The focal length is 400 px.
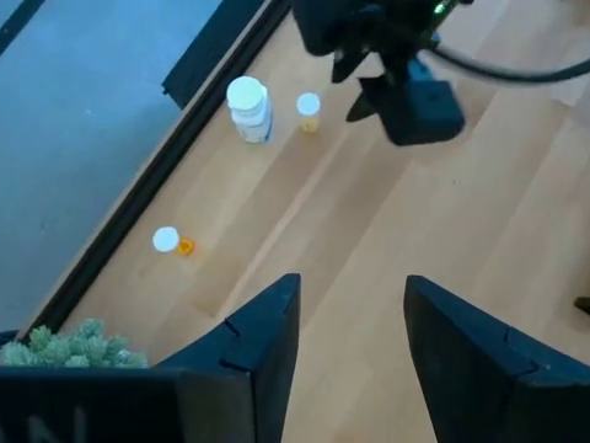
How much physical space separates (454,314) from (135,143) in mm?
1393

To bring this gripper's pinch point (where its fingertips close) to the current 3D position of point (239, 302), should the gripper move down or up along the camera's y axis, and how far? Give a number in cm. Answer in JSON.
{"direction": "down", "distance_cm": 7.4}

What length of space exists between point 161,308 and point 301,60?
35.4cm

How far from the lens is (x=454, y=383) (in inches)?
2.91

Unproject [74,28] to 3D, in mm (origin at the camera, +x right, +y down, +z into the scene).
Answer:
(-776, -678, 1440)

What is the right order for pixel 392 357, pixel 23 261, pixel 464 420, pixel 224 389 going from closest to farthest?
pixel 224 389, pixel 464 420, pixel 392 357, pixel 23 261

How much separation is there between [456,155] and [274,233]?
244mm

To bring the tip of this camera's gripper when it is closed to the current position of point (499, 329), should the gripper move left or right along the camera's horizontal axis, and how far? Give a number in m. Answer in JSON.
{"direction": "right", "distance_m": 0.022}

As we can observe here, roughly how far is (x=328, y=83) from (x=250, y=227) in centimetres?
21.1

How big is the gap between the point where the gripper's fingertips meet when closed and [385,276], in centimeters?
36.8

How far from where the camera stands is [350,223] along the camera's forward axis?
1.567 feet

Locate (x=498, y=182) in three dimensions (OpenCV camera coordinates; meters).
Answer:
(0.249, -0.048, 0.473)

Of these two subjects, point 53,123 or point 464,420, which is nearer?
point 464,420

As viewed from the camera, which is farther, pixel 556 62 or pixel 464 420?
pixel 556 62

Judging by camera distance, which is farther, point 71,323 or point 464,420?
point 71,323

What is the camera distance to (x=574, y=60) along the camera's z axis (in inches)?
19.44

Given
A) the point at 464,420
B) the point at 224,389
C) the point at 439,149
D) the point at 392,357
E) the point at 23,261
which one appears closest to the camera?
the point at 224,389

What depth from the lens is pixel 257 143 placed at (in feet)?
1.646

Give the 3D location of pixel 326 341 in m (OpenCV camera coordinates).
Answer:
(0.036, 0.137, 0.452)

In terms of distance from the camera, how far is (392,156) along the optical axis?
0.488 m

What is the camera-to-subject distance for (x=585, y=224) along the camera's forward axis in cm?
45.6

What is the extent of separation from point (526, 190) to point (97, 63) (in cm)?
143.4

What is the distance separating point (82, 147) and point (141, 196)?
1.016 metres

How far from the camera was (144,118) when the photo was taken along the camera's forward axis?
4.419ft

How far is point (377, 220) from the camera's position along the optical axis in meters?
0.475

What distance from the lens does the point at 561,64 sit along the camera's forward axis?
0.494 meters

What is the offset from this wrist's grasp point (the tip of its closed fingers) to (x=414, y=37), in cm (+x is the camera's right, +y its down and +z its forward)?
(7.1, -15.4, 17.6)
